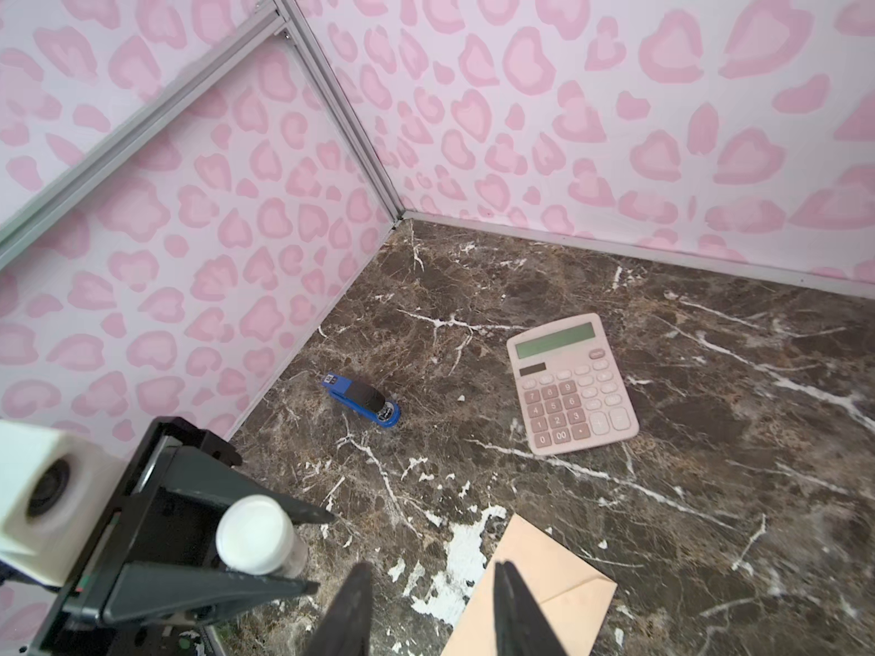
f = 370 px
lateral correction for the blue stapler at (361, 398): Left.
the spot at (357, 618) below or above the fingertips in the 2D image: Below.
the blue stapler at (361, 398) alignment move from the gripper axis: 91 mm left, 225 mm down.
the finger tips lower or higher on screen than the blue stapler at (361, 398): Lower.
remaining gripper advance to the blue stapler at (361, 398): 372 mm.
